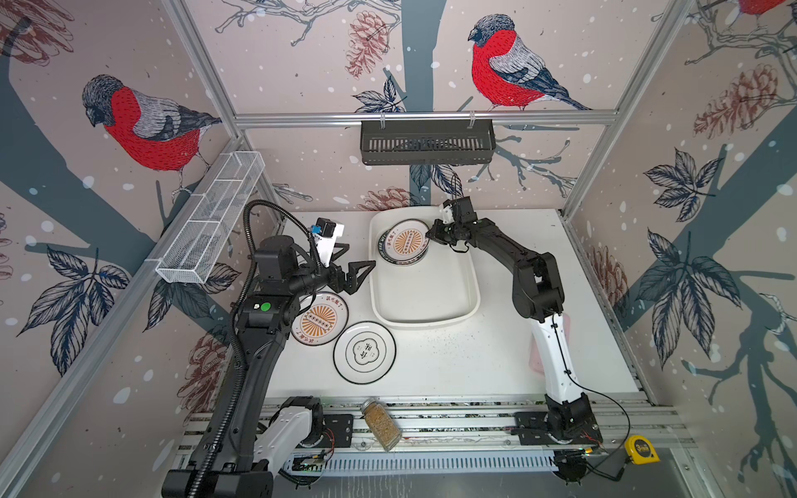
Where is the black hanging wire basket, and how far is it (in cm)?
(394, 144), 108.0 cm
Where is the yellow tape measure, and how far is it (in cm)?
(639, 450), 69.7 cm
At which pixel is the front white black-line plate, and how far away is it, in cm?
(365, 352), 87.1 cm
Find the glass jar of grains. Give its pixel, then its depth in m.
(381, 420), 0.723 m
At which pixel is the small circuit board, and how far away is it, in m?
(300, 464), 0.719 m
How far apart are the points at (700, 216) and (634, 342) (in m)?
0.44
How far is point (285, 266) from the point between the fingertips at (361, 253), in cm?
19.5
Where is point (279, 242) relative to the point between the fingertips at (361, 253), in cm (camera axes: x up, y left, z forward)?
2.8, 12.2, -15.7
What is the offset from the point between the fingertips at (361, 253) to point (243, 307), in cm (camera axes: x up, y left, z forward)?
-7.8, 16.3, -20.0
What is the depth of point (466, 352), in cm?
88.1
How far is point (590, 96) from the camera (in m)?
0.91
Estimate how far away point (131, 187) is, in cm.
63.1
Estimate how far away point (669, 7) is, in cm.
73.8
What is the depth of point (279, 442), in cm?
52.1
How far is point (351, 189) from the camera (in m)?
1.19
